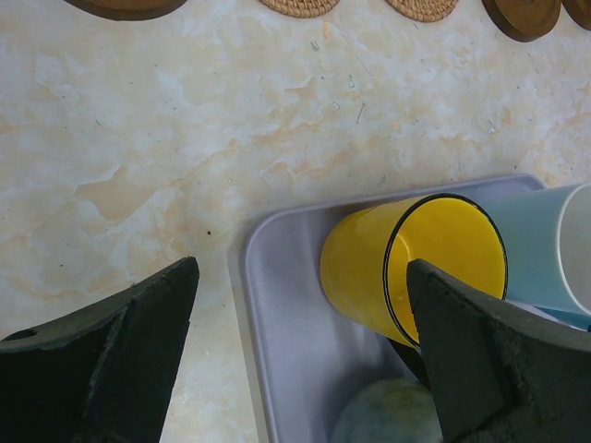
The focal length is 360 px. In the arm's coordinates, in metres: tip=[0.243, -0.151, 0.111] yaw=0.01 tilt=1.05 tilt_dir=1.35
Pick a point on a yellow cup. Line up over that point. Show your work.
Yellow cup: pixel (444, 230)
Spot straight below the gripper: (251, 269)
Gap right in the picture ≈ 0.115 m
Gap up in the picture ≈ 0.025 m
Picture right, in the arm's axes = (cos(yaw), sin(yaw)) = (cos(0.01), sin(0.01)) = (1.000, 0.010)
Picture up, in the arm's axes = (-sin(yaw), cos(yaw)) = (-0.010, 1.000)
Move = gap right × picture right + gap up × picture up = 0.115 × (1.000, 0.010) + 0.025 × (-0.010, 1.000) = (0.115, 0.026) m
Goal = tip + move = (0.243, -0.151) + (0.115, 0.026) = (0.358, -0.125) m
Distance to move = √(0.115² + 0.026²) = 0.118 m
Lined up already (within 0.02 m)? 0.118 ≥ 0.02, so no
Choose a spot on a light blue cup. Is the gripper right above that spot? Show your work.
Light blue cup: pixel (545, 225)
Spot straight below the gripper: (251, 269)
Gap right in the picture ≈ 0.157 m
Gap up in the picture ≈ 0.025 m
Picture right, in the arm's axes = (cos(yaw), sin(yaw)) = (cos(0.01), sin(0.01)) = (1.000, 0.010)
Picture up, in the arm's axes = (-sin(yaw), cos(yaw)) = (-0.010, 1.000)
Move = gap right × picture right + gap up × picture up = 0.157 × (1.000, 0.010) + 0.025 × (-0.010, 1.000) = (0.157, 0.027) m
Goal = tip + move = (0.243, -0.151) + (0.157, 0.027) = (0.400, -0.124) m
Distance to move = √(0.157² + 0.027²) = 0.159 m
Lined up (within 0.02 m)? 0.159 ≥ 0.02, so no
